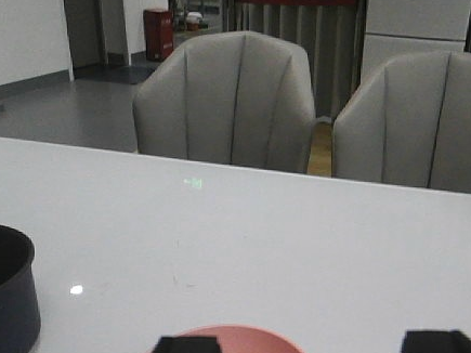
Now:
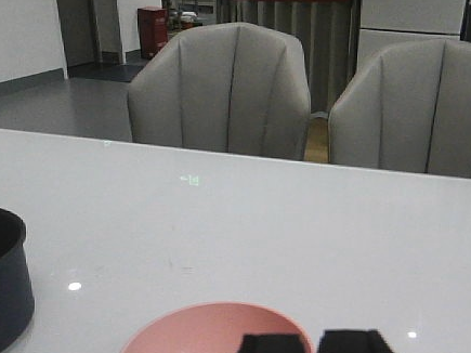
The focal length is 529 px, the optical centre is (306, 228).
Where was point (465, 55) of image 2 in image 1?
[469, 67]
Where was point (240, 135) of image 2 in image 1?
[245, 146]
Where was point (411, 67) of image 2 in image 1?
[416, 79]
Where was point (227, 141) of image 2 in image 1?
[231, 151]
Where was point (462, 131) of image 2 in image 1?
[466, 143]
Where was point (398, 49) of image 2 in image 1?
[403, 60]
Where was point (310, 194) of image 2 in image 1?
[313, 209]
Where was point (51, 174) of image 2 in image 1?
[57, 186]
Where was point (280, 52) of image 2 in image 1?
[286, 62]
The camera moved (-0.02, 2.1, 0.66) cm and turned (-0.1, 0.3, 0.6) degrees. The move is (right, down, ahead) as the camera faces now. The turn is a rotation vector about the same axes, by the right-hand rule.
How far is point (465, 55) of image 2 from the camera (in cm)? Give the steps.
Match in image 1: (469, 67)
Lens distortion: small
Without the rotation = (469, 67) rotated by (0.1, -0.3, -0.6) degrees = (464, 65)
Disparity in y = 65 - 55 = 10 px
Pixels from centre = 65 - 228 = -163 px
Depth = (focal length * move down - pixels from centre * move ahead) / disparity = (529 * 2.1 - (-163) * 0.66) / 10 = (1110.9 - (-107.58)) / 10 = 1218.48 / 10 = 121.8 cm
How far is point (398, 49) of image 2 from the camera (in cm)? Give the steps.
Match in image 1: (403, 60)
Lens distortion: small
Without the rotation = (403, 60) rotated by (0.1, -0.3, -0.6) degrees = (398, 58)
Disparity in y = 58 - 49 = 9 px, too small to triangulate
Estimated depth ≈ 128.3 cm
